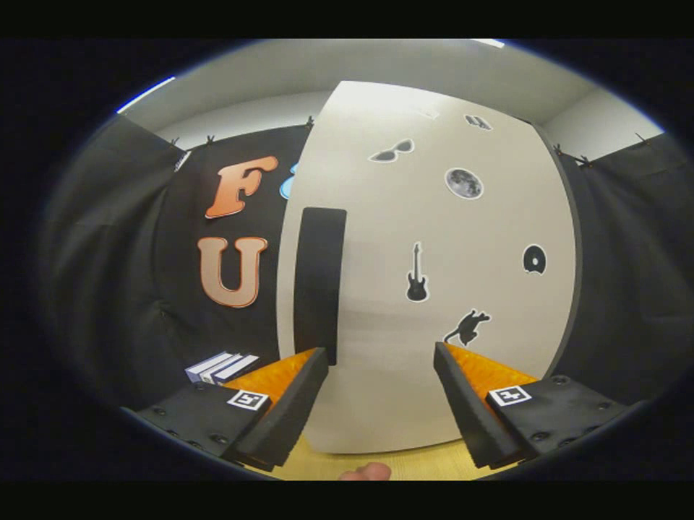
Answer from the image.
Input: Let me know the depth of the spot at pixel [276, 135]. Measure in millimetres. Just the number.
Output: 931
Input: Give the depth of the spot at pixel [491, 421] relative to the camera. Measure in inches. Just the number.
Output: 2.2
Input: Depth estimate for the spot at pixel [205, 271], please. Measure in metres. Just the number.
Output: 0.861
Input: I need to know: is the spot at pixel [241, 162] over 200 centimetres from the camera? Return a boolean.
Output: false
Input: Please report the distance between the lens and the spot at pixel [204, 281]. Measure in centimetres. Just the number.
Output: 85.8
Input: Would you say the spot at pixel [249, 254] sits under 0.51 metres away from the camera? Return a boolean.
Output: false
